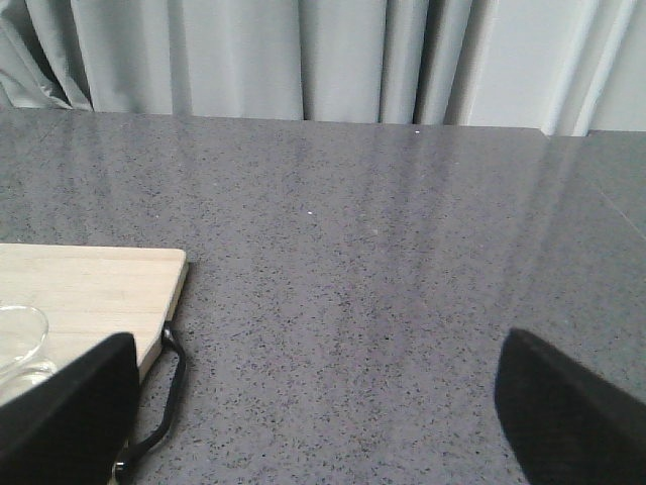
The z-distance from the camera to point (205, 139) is 64.6 cm.
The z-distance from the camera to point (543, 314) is 41.0 cm.
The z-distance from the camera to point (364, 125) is 71.2 cm.
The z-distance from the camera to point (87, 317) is 35.5 cm.
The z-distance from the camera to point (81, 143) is 61.5 cm.
